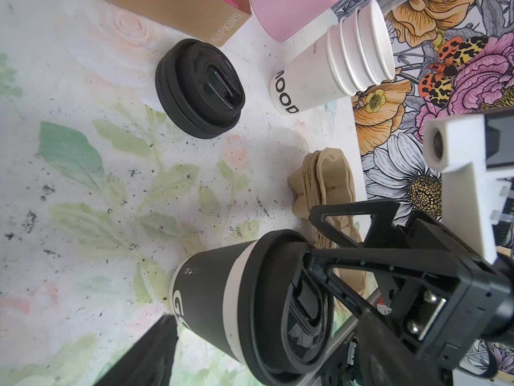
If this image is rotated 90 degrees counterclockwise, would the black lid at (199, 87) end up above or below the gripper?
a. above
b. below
b.
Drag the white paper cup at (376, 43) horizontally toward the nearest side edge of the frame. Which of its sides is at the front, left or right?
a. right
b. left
a.
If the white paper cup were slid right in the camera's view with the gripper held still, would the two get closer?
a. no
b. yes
a.
